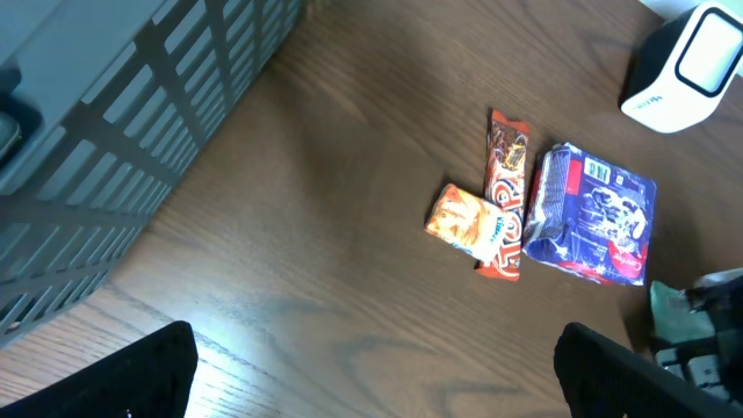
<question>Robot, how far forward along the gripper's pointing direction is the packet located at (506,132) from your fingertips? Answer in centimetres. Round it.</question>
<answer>33 cm from the fingertips.</answer>
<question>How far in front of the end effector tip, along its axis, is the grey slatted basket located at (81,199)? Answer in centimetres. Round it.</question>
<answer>Around 9 cm to go.</answer>
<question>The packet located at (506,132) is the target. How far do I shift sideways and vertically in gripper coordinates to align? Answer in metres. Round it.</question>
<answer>It's 0.14 m right and 0.03 m down in the gripper's frame.</answer>
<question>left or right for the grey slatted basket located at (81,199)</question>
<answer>Should be left.</answer>
